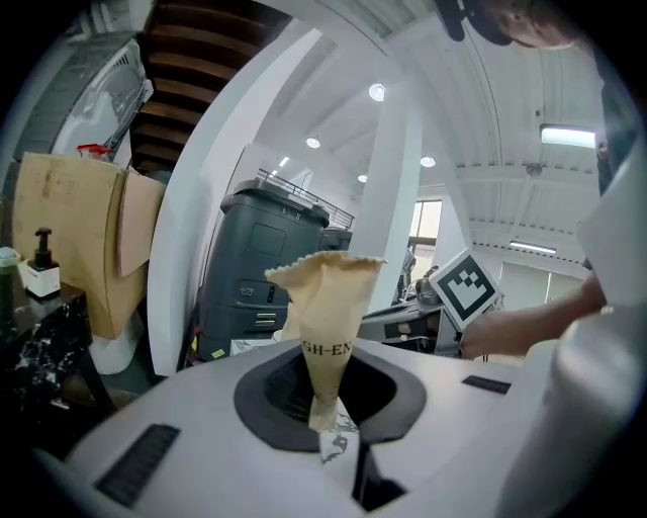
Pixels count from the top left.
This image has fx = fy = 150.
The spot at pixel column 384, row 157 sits 29 inches from the camera.
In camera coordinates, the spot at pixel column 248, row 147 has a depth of 58 inches.
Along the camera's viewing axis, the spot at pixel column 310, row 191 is 223 inches out.
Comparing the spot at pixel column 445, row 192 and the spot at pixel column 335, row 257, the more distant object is the spot at pixel column 445, row 192.
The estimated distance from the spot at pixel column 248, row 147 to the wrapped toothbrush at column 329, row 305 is 85 inches.
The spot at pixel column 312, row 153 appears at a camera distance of 194 inches.
